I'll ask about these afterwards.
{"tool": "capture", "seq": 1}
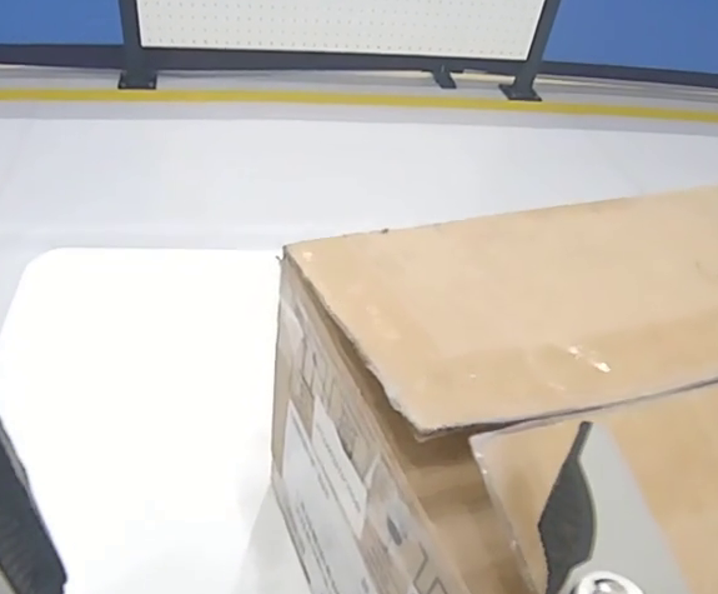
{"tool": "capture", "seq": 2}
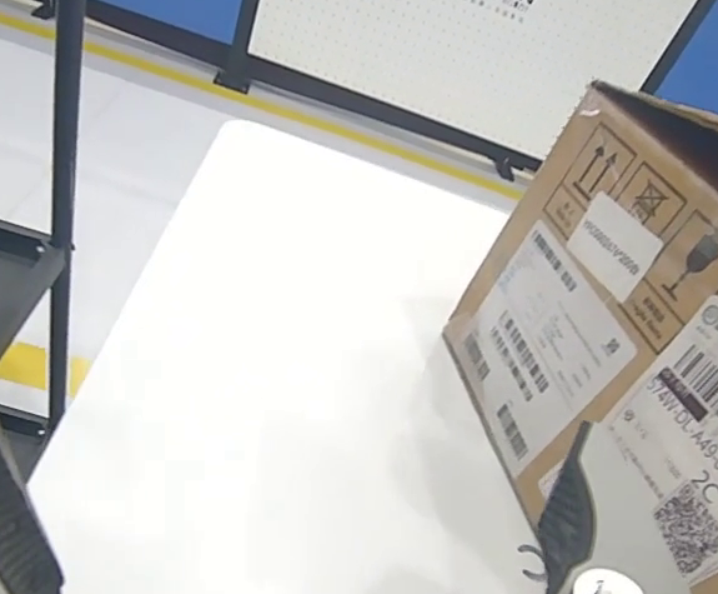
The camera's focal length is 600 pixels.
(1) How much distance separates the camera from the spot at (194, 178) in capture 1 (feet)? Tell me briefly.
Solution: The depth is 6.0 feet.
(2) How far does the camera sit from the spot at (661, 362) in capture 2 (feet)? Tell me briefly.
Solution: That's 0.8 feet.
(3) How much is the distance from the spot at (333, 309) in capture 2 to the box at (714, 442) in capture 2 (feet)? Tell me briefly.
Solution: I'd say 0.7 feet.
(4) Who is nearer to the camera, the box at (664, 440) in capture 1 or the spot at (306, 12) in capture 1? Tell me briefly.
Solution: The box at (664, 440) in capture 1 is nearer.
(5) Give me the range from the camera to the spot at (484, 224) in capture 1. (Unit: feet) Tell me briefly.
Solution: Depth: 0.9 feet.
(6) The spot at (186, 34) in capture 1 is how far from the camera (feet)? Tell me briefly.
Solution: It's 7.3 feet away.
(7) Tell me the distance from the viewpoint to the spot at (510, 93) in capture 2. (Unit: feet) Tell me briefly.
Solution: The camera is 8.2 feet from the spot at (510, 93) in capture 2.
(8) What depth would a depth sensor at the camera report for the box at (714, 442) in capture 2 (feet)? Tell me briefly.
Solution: Estimated at 0.7 feet.
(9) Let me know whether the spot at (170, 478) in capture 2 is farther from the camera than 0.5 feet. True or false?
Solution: true
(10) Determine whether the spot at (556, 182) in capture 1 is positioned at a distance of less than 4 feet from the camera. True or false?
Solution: false
